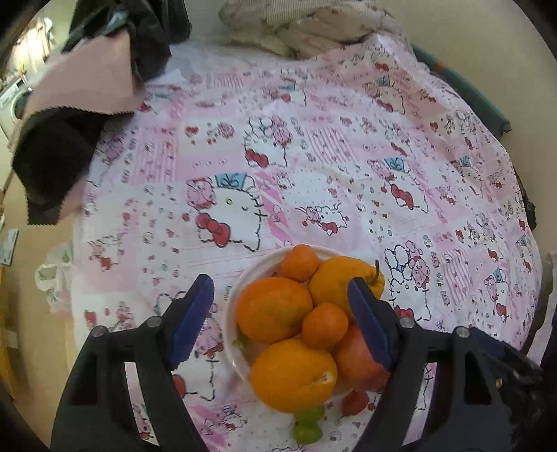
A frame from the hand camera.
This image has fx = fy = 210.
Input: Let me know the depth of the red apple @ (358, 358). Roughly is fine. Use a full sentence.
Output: Measured from the camera, the red apple @ (358, 358) is 156 millimetres away.
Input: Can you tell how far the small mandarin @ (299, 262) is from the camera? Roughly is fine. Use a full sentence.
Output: The small mandarin @ (299, 262) has a depth from the camera of 230 millimetres.
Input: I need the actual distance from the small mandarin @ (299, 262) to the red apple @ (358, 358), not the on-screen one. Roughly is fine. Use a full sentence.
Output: The red apple @ (358, 358) lies at a distance from the small mandarin @ (299, 262) of about 119 millimetres.
